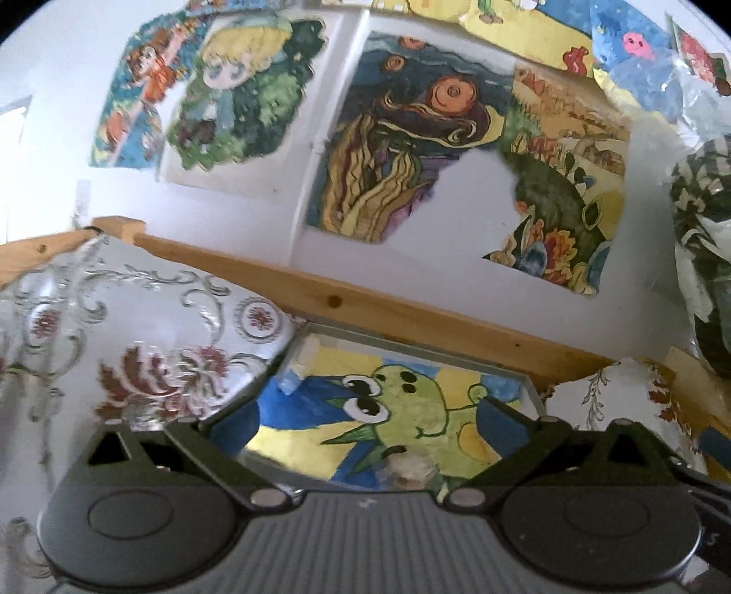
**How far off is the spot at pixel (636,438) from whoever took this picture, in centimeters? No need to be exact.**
7 centimeters.

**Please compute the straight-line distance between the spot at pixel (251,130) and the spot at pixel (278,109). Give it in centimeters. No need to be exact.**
approx 6 centimeters

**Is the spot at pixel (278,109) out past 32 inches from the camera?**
no

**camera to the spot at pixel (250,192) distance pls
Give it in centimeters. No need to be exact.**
The spot at pixel (250,192) sits about 51 centimeters away.

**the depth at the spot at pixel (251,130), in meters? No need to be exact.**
Roughly 0.48 meters.

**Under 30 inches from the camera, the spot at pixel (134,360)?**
yes

